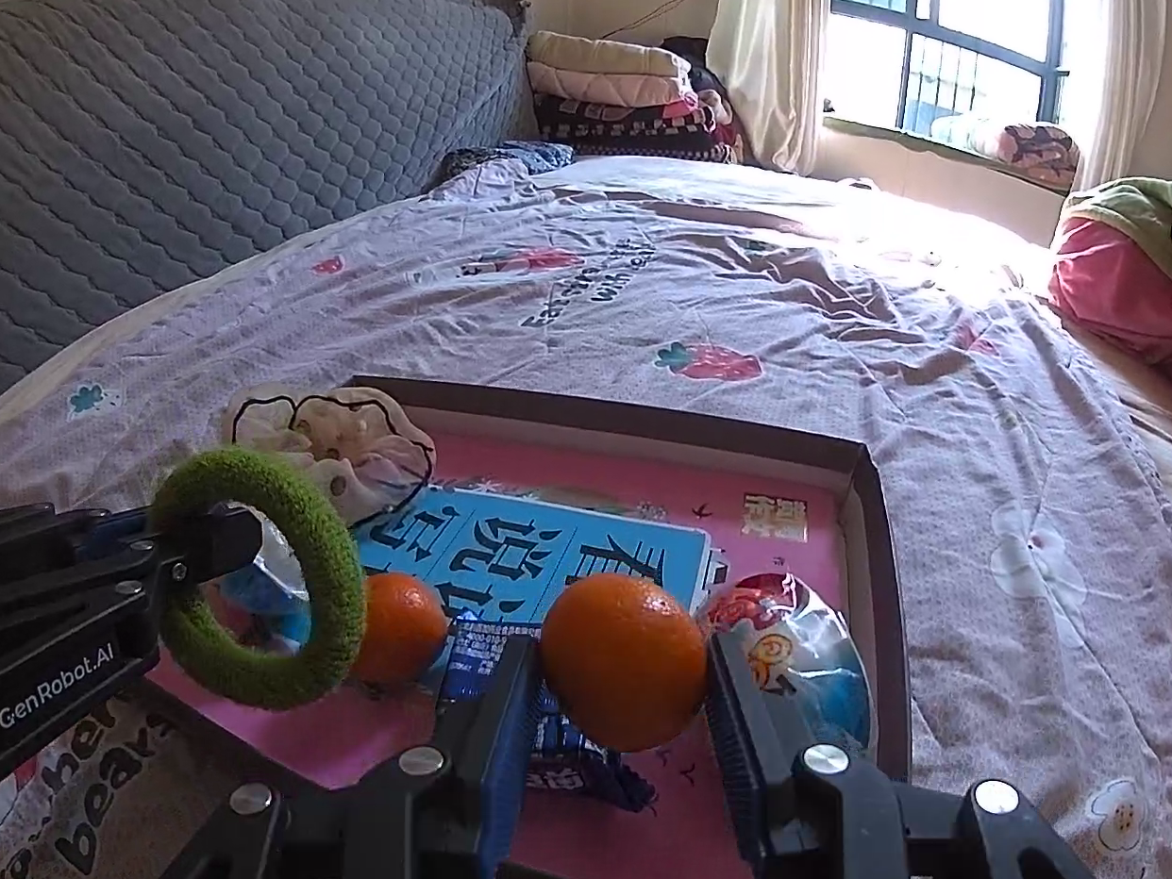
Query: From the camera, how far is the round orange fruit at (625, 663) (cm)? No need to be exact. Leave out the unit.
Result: 11
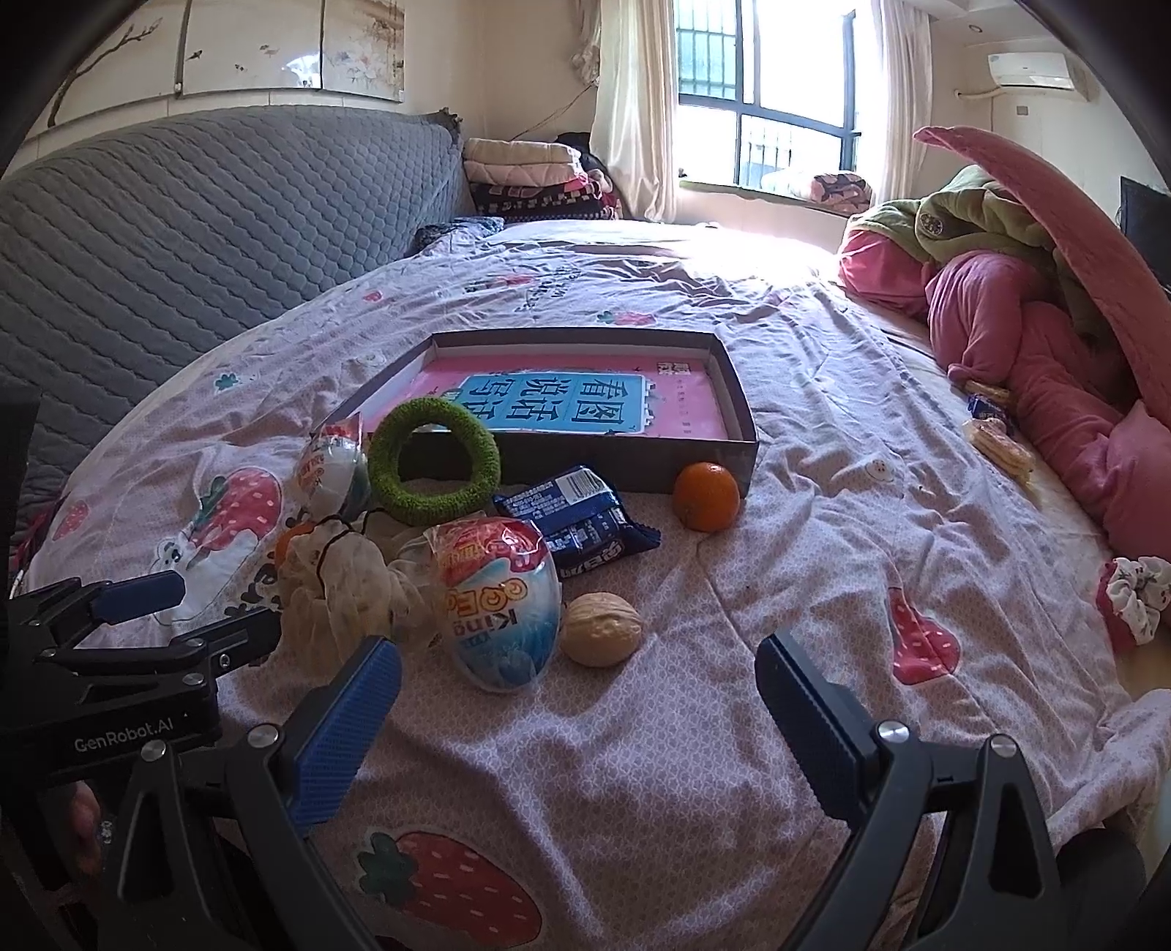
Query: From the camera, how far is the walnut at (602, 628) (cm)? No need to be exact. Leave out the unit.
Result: 18
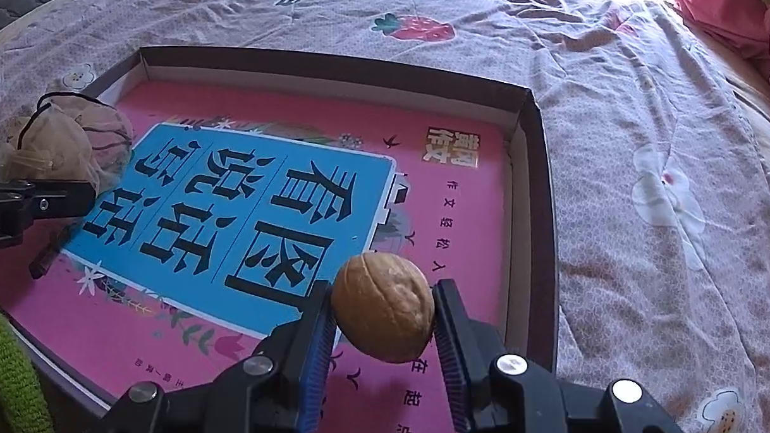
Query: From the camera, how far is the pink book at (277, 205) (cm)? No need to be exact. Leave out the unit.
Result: 18
